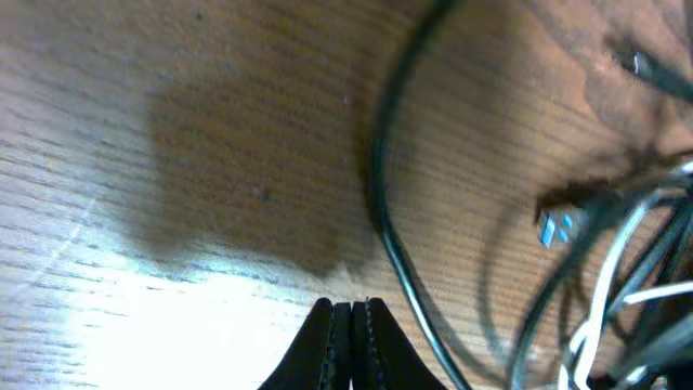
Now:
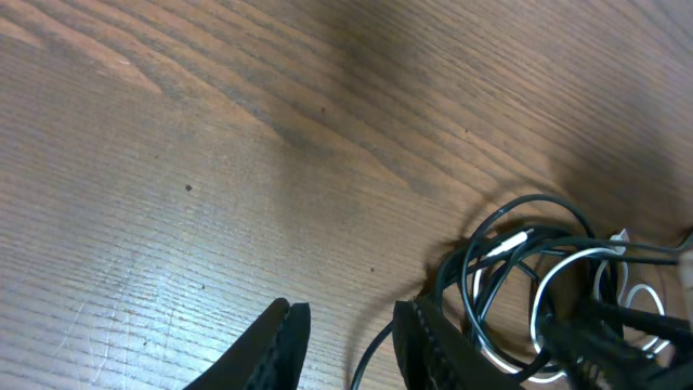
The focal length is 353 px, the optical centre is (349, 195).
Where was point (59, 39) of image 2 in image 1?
out of view
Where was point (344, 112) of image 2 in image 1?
out of view
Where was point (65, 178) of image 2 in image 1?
out of view
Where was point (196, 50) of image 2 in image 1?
out of view
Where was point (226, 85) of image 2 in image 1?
out of view
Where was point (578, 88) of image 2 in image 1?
out of view
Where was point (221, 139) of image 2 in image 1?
out of view
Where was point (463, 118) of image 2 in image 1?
out of view
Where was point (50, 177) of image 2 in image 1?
out of view
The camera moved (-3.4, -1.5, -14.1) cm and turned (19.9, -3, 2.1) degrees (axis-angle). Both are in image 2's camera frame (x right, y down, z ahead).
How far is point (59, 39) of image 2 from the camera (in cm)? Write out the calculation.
In image 1: out of view, so can't triangulate
Depth ~ 18.8 cm
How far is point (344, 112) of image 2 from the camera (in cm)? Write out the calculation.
In image 1: out of view, so can't triangulate
Depth ~ 22.6 cm
